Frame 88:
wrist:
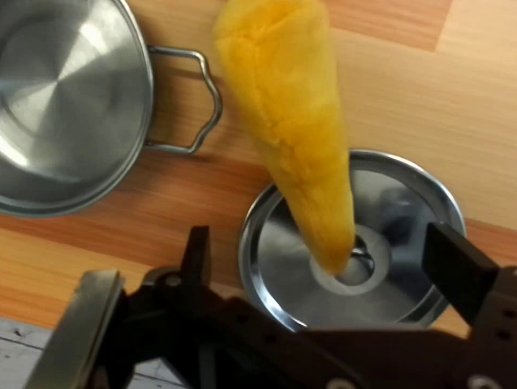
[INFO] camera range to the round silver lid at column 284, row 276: 7.7 inches
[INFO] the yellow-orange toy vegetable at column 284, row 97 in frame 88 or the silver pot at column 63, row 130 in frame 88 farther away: The silver pot
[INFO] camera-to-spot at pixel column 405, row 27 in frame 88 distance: 6.6 inches
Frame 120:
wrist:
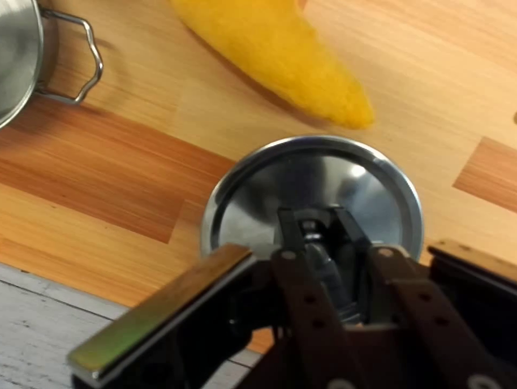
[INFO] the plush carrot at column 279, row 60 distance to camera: 7.3 inches
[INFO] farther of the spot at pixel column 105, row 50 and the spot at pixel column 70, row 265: The spot at pixel column 70, row 265
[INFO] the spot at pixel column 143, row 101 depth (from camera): 8.5 inches
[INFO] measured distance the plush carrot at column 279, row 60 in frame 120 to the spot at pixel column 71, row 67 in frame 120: 4.4 inches
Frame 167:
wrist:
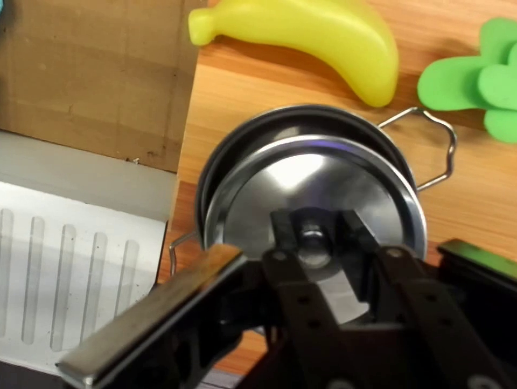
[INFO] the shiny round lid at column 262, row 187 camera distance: 6.7 inches
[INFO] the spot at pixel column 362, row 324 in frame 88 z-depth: 7.6 inches
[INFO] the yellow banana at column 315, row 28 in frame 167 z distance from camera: 7.0 inches
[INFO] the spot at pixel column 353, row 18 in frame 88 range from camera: 6.6 inches
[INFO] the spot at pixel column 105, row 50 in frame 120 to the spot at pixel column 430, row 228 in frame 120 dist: 8.2 inches
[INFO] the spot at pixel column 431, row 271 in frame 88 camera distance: 6.2 inches
